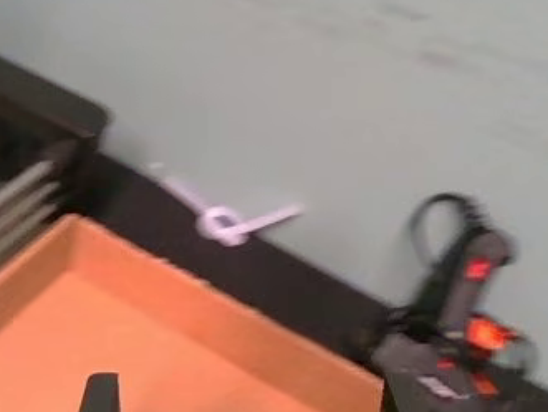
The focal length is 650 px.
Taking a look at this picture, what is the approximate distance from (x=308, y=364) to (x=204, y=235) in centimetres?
13.0

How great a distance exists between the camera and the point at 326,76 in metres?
0.372

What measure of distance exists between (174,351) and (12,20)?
27.0 centimetres

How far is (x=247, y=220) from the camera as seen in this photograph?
445mm

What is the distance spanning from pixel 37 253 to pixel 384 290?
0.219 m

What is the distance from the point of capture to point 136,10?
0.405 m

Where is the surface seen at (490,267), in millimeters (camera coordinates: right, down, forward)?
(115, 33, 355)

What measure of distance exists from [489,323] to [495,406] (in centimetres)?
4.3

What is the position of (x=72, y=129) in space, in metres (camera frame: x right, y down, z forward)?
(-0.105, -0.040, 0.332)

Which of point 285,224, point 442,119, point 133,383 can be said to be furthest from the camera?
point 285,224

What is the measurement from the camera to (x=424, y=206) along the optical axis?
0.384m

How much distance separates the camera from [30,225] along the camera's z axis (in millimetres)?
326

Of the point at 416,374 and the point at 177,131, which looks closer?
the point at 416,374

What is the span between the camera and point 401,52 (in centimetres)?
34.8

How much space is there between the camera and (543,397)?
1.336ft

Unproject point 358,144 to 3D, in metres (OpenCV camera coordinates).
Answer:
(0.049, -0.036, 0.385)

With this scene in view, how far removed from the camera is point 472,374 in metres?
0.346

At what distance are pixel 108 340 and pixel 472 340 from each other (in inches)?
7.48

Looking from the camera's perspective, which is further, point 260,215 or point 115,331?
point 260,215

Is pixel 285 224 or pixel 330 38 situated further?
pixel 285 224

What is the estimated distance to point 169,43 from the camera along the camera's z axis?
0.405m

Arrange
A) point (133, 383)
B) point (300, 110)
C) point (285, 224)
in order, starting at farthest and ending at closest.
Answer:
1. point (285, 224)
2. point (300, 110)
3. point (133, 383)
